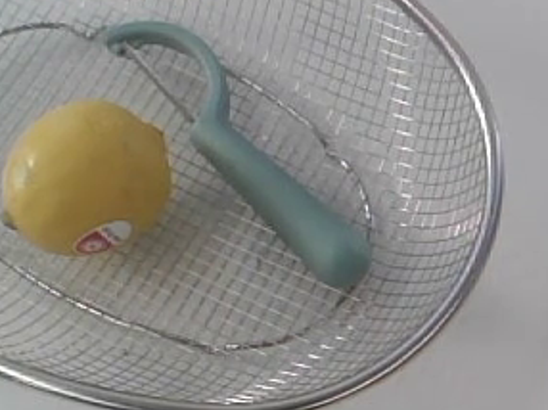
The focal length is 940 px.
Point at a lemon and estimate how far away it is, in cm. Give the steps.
Location: (85, 175)
Opposite edges: (2, 177), (169, 177)
Span in the image = 169 - 2 = 167 px
Physical span ~ 6.3 cm
Depth = focal length * physical span / span in the image = 940 * 6.3 / 167 = 35.5 cm
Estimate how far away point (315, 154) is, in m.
0.42
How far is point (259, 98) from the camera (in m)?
0.43
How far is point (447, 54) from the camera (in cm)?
37.0
